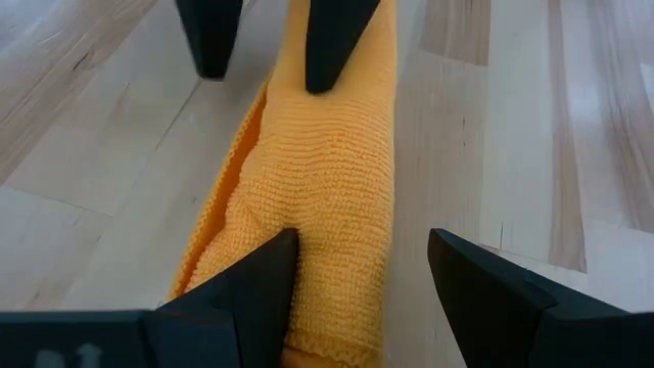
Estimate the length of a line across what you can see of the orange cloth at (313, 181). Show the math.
Actual size ≈ 5.9 cm
Endpoints: (220, 174), (392, 187)
Apparent size = sqrt((392 - 220)^2 + (187 - 174)^2) = 172 px
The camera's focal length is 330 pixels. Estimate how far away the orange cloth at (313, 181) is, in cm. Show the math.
Depth = focal length * actual size / apparent size = 330 * 5.9 / 172 = 11.3 cm
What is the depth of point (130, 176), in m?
0.115
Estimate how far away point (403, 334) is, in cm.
10.2
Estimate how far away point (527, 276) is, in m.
0.071
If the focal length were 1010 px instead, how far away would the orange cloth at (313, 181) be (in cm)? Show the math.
Depth = focal length * actual size / apparent size = 1010 * 5.9 / 172 = 34.6 cm
